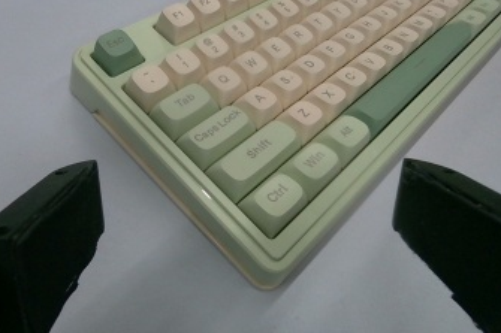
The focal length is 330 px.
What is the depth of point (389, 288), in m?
0.132
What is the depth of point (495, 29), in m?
0.207
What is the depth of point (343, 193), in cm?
13.1
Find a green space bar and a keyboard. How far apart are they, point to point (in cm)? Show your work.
Green space bar: pixel (401, 84), depth ≈ 16.3 cm
Keyboard: pixel (265, 91), depth ≈ 15.1 cm
Offset in the image plane ≈ 7.1 cm
Depth offset = 16.3 - 15.1 = 1.2 cm
Straight-line distance = sqrt(offset in the image plane^2 + depth offset^2) = sqrt(7.1^2 + 1.2^2) = 7.2 cm
